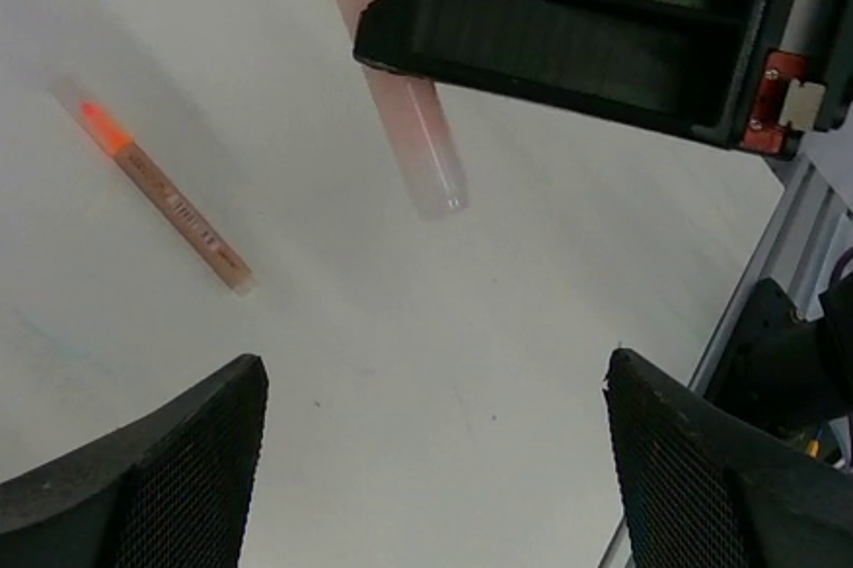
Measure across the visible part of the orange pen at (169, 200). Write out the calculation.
Physical span ≈ 12.1 cm
Opposite edges: (61, 81), (250, 288)
Span in pixels = √((250 - 61)² + (288 - 81)²) = 280 px
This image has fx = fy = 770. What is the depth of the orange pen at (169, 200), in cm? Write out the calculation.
Depth = focal length × physical span / span in pixels = 770 × 12.1 / 280 = 33.3 cm
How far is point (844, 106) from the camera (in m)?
0.144
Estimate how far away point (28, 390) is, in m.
0.272
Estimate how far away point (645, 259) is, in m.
0.516
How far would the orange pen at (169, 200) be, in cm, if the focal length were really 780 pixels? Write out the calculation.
Depth = focal length × physical span / span in pixels = 780 × 12.1 / 280 = 33.7 cm
